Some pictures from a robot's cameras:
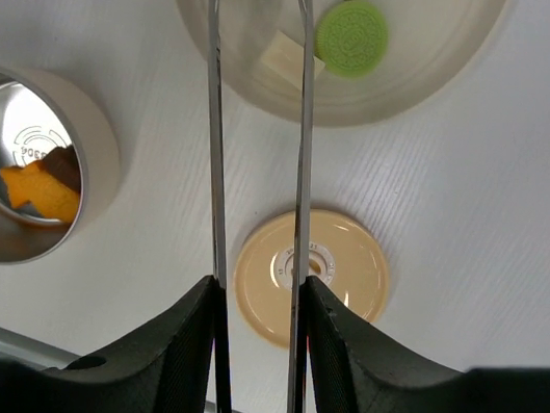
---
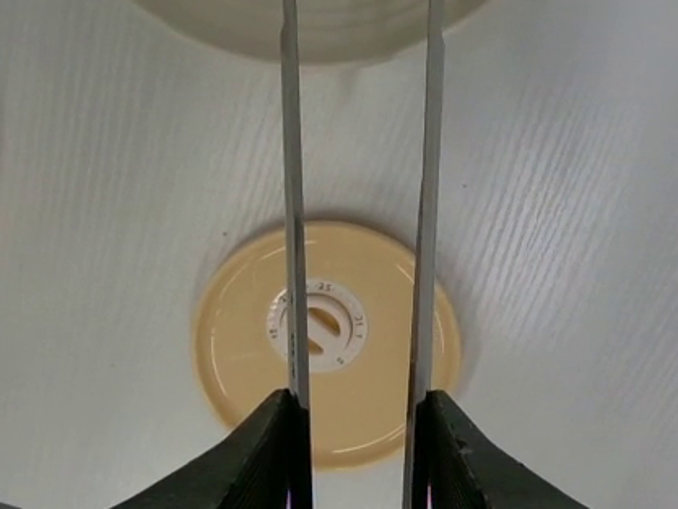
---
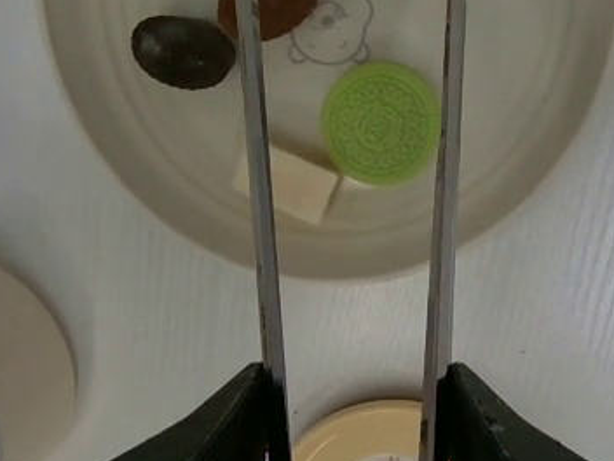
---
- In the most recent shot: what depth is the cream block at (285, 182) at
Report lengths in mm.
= 253
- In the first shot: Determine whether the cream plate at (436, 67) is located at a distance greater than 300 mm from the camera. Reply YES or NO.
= NO
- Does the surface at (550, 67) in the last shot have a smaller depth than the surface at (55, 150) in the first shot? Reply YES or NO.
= YES
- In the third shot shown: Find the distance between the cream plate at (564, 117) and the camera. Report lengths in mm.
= 228
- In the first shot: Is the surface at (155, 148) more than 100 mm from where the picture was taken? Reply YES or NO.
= YES
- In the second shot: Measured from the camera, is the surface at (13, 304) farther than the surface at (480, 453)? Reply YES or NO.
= YES
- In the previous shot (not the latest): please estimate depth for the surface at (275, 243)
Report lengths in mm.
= 261
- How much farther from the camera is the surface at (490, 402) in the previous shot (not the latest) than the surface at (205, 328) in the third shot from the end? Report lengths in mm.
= 171
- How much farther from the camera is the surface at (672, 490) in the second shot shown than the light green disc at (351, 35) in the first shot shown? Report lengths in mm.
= 39
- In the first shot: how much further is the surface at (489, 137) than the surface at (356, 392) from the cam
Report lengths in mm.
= 212
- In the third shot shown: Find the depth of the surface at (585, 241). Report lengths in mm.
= 249
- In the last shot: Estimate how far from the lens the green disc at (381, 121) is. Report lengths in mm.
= 247
